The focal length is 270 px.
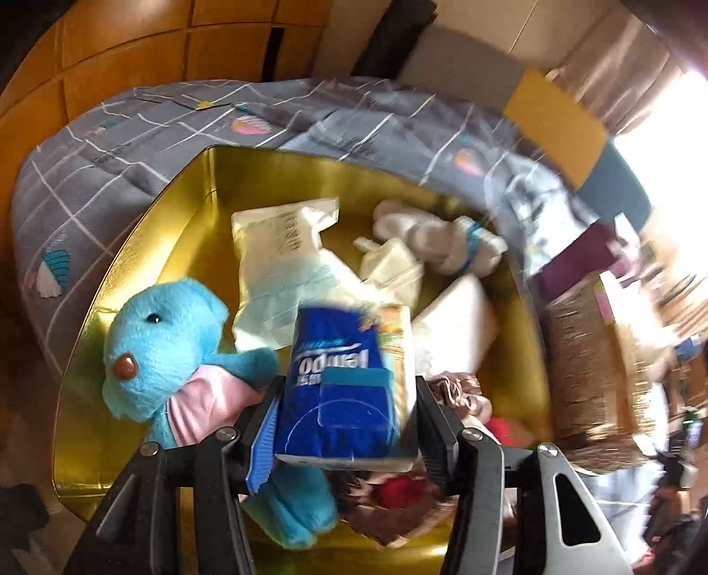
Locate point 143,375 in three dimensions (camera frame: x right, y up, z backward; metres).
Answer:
(-0.078, -0.025, -0.080)

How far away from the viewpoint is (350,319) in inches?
4.61

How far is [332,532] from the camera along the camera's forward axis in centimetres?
11.8

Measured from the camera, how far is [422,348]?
5.84 inches

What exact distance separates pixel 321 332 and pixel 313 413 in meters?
0.035

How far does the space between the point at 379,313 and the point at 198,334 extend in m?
0.083

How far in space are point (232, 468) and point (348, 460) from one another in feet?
0.130

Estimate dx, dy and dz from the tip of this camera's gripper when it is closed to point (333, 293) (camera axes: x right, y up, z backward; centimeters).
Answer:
(-0.8, 4.4, -2.8)

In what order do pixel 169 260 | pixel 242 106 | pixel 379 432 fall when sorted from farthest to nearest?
pixel 242 106
pixel 169 260
pixel 379 432

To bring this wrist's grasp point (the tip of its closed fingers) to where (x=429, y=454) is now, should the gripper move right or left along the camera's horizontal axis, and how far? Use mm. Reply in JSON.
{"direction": "right", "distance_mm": 28}

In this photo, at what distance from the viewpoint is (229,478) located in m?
0.058

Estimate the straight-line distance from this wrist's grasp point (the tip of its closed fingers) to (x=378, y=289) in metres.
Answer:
0.074

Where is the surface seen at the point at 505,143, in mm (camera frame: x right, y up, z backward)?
(488, 512, -620)

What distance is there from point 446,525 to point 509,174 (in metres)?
0.585

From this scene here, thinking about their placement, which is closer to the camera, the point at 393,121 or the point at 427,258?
the point at 427,258

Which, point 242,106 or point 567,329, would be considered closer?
point 567,329

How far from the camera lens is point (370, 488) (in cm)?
11.7

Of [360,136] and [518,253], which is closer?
[518,253]

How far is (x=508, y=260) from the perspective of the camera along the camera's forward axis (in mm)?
203

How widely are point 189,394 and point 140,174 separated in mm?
285

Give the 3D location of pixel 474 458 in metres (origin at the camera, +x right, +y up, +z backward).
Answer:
(0.036, -0.043, -0.063)

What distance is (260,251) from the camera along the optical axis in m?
0.163

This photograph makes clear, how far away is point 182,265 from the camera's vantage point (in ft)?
0.597

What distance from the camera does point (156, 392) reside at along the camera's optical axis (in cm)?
8.6

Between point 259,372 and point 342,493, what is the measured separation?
2.88 inches

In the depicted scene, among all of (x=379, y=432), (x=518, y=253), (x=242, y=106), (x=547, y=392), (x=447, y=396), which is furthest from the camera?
(x=242, y=106)

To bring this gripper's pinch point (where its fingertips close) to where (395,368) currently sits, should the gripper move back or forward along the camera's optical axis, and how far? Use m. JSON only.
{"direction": "back", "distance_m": 0.027}
